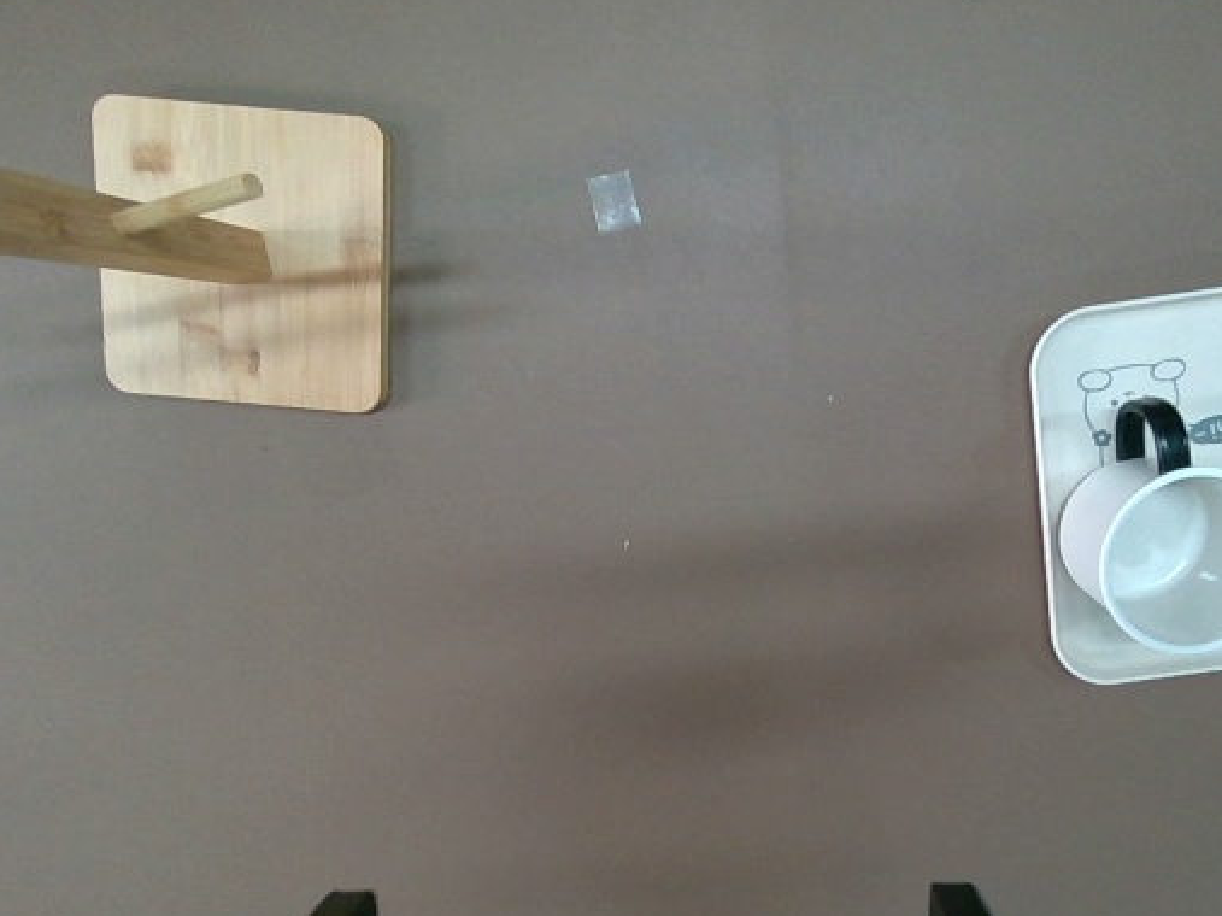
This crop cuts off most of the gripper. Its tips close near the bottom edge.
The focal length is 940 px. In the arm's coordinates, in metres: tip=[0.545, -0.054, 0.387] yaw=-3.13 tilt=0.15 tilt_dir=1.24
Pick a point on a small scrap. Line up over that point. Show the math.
Small scrap: at (618, 198)
Where the gripper would land: (733, 510)
Gap right in the image ≈ -0.061 m
Gap up in the image ≈ 0.174 m
Image right, in the arm's axes = (cos(yaw), sin(yaw)) = (cos(-3.13), sin(-3.13)) = (-1.000, -0.012)
Image up, in the arm's axes = (-sin(yaw), cos(yaw)) = (0.012, -1.000)
Move = gap right · image right + gap up · image up = -0.061 · (-1.000, -0.012) + 0.174 · (0.012, -1.000) = (0.063, -0.173) m
Target = tip + move = (0.545, -0.054) + (0.063, -0.173) = (0.608, -0.227) m
Distance to move = √(0.063² + (-0.173)²) = 0.184 m
Lined up before the move (within 0.02 m)? 0.184 ≥ 0.02, so no
